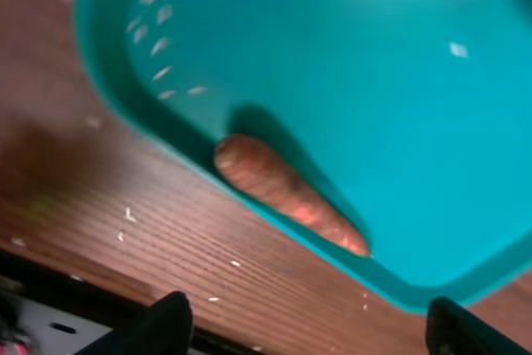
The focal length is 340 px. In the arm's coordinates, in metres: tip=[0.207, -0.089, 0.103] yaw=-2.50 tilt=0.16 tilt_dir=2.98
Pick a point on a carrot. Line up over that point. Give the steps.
Carrot: at (251, 166)
Spot straight below the gripper: (286, 141)
Offset right in the picture ~ -0.018 m
Offset up in the picture ~ -0.001 m
Picture right, in the arm's axes = (cos(yaw), sin(yaw)) = (cos(-2.50), sin(-2.50)) = (-0.801, -0.598)
Picture up, in the arm's axes = (-sin(yaw), cos(yaw)) = (0.598, -0.801)
Move = offset right * picture right + offset up * picture up = -0.018 * (-0.801, -0.598) + (-0.001) * (0.598, -0.801) = (0.014, 0.012) m
Goal = tip + move = (0.207, -0.089) + (0.014, 0.012) = (0.221, -0.077) m
Distance to move = sqrt(0.014**2 + 0.012**2) = 0.018 m
Lined up to begin with (within 0.02 m)? 0.018 < 0.02, so yes
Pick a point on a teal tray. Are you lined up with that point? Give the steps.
Teal tray: at (468, 141)
Spot straight below the gripper: (286, 141)
Offset right in the picture ~ 0.106 m
Offset up in the picture ~ -0.003 m
Picture right, in the arm's axes = (cos(yaw), sin(yaw)) = (cos(-2.50), sin(-2.50)) = (-0.801, -0.598)
Picture up, in the arm's axes = (-sin(yaw), cos(yaw)) = (0.598, -0.801)
Move = offset right * picture right + offset up * picture up = 0.106 * (-0.801, -0.598) + (-0.003) * (0.598, -0.801) = (-0.087, -0.061) m
Goal = tip + move = (0.207, -0.089) + (-0.087, -0.061) = (0.120, -0.150) m
Distance to move = sqrt((-0.087)**2 + (-0.061)**2) = 0.106 m
Lined up (within 0.02 m)? 0.106 >= 0.02, so no
